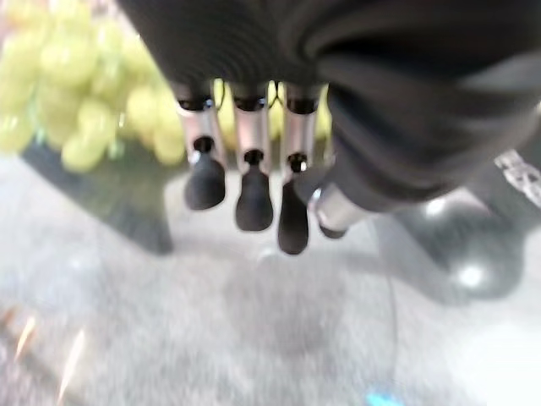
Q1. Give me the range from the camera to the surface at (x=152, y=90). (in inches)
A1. Somewhere near 6.2 in.

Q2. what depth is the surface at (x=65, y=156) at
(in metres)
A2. It's roughly 0.165 m from the lens.

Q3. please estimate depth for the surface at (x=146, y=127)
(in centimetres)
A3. The depth is 16.2 cm.

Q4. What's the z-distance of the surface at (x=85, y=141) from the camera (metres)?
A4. I'd say 0.160 m.

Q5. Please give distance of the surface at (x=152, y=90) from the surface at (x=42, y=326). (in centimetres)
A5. About 58.6 cm, straight-line.

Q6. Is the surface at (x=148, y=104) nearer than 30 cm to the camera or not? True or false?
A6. true

